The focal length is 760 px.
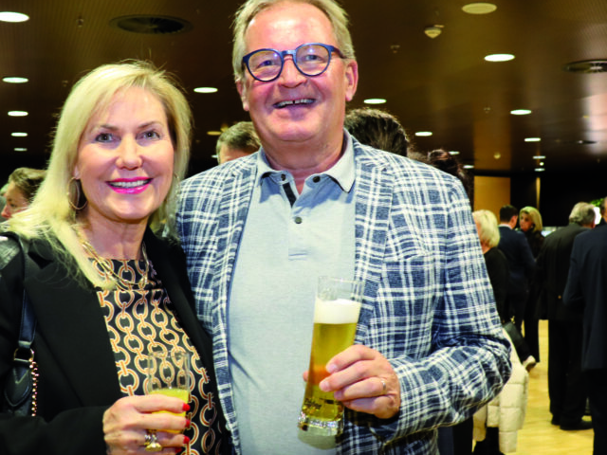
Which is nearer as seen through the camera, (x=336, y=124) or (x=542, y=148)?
(x=336, y=124)

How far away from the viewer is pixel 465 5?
5.74 meters

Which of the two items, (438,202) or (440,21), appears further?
(440,21)

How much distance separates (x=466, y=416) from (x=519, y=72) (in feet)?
23.9

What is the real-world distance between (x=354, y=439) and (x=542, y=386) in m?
7.47

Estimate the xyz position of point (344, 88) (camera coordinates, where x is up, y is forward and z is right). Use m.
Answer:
(0.32, 1.74, 0.09)

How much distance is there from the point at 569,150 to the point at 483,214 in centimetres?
1221

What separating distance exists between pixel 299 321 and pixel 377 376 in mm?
316

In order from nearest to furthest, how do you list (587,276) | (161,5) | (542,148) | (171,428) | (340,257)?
(171,428) < (340,257) < (587,276) < (161,5) < (542,148)

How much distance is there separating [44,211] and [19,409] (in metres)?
0.42

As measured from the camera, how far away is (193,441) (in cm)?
147

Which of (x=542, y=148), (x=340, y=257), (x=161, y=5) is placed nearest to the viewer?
(x=340, y=257)

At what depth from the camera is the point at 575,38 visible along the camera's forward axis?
680 cm

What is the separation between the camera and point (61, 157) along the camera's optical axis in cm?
154

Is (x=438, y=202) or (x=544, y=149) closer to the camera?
(x=438, y=202)

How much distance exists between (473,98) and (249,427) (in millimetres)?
8899

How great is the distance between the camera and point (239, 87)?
1793 mm

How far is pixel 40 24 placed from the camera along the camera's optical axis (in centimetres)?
631

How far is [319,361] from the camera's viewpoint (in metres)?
1.29

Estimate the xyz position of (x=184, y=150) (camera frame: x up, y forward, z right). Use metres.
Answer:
(0.18, 1.73, -0.27)

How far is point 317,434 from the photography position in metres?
1.34

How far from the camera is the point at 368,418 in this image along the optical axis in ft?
4.60

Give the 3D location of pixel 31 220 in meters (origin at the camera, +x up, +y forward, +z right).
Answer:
(0.01, 1.50, -0.55)
